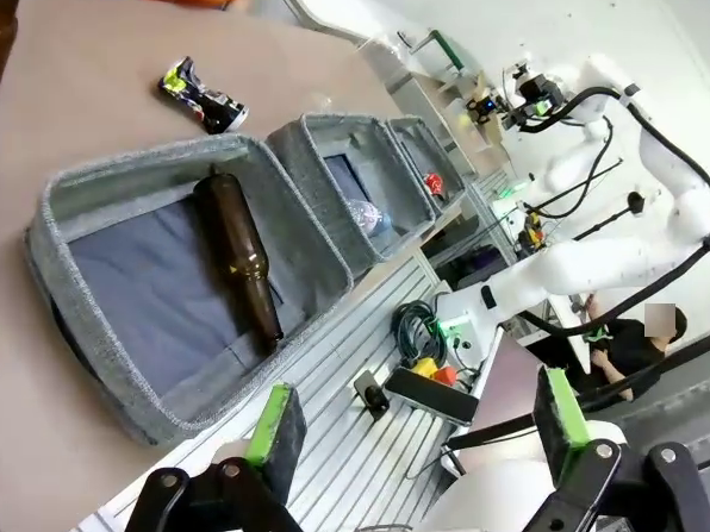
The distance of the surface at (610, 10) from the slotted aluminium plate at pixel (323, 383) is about 3971 millimetres.
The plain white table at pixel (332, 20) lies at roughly 1190 millimetres from the camera.
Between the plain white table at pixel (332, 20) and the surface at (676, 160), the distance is 1033 millimetres.
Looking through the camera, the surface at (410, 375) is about 738 millimetres away.
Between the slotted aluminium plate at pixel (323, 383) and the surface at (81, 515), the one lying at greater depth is the slotted aluminium plate at pixel (323, 383).
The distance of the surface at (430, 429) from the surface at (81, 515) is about 734 millimetres.
